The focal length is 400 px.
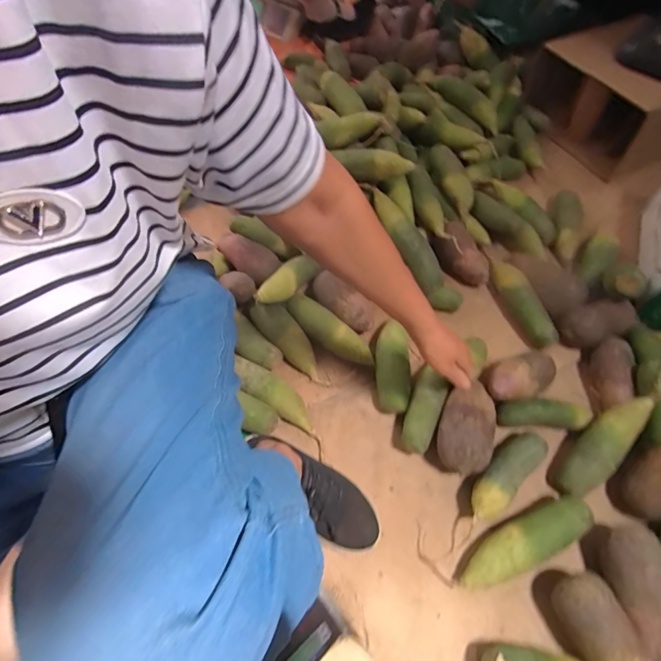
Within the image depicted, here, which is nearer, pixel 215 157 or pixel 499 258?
pixel 215 157

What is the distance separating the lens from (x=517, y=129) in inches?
42.24

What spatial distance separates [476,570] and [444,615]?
0.078m

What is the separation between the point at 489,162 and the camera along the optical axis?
95.3 cm

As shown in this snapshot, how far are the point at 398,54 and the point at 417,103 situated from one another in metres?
0.394

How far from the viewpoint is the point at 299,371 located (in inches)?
29.13

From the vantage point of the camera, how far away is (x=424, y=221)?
2.717ft

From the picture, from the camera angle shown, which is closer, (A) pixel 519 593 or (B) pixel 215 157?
(B) pixel 215 157

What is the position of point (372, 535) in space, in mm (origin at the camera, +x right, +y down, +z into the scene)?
(60, 294, 580)

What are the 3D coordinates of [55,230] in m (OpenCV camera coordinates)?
(-0.141, -0.051, 0.208)

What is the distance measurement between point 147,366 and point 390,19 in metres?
1.467

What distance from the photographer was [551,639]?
0.531 metres

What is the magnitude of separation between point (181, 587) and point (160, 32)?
9.79 inches

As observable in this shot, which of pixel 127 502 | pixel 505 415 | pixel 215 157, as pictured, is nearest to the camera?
pixel 127 502

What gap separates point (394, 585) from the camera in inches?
22.69

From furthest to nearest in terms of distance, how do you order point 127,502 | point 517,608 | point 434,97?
point 434,97, point 517,608, point 127,502

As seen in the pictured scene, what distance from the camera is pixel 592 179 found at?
1040mm

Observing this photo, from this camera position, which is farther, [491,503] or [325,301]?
[325,301]

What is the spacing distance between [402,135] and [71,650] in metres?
1.027

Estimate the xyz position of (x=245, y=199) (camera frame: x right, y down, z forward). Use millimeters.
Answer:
(-66, -101, 315)

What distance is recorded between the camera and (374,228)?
1.305ft

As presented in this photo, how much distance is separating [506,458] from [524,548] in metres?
0.127

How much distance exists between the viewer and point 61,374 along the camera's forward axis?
0.265 meters
